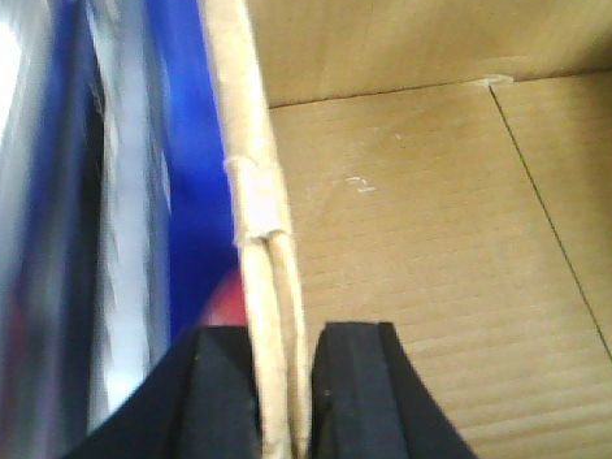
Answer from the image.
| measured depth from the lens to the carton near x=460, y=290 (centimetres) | 31.6 |
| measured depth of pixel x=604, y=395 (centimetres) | 30.4 |
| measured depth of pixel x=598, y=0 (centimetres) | 32.0 |
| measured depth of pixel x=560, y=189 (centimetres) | 34.4 |
